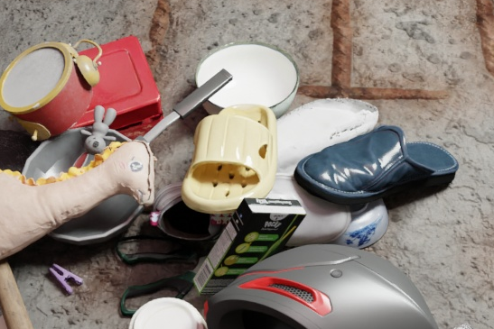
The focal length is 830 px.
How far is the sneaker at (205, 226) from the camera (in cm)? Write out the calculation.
Edges: (154, 212), (356, 213)
True span parallel to the image plane ~ 25.7 cm
Apparent span = sqrt((356 - 154)**2 + (213 - 212)**2) = 202 px
Depth = focal length * true span / apparent span = 830 * 25.7 / 202 = 105.6 cm
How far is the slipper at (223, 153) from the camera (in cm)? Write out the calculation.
Edges: (229, 106), (229, 214)
True span parallel to the image plane ~ 13.6 cm
Apparent span = 214 - 106 = 108 px
Depth = focal length * true span / apparent span = 830 * 13.6 / 108 = 104.5 cm
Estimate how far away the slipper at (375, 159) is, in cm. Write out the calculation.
Edges: (295, 180), (446, 149)
True span parallel to the image plane ~ 20.3 cm
Apparent span = sqrt((446 - 295)**2 + (180 - 149)**2) = 154 px
Depth = focal length * true span / apparent span = 830 * 20.3 / 154 = 109.4 cm
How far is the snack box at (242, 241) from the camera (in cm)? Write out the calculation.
Edges: (280, 198), (209, 296)
True span parallel to the image plane ~ 14.7 cm
Apparent span = sqrt((280 - 209)**2 + (296 - 198)**2) = 121 px
Depth = focal length * true span / apparent span = 830 * 14.7 / 121 = 100.8 cm
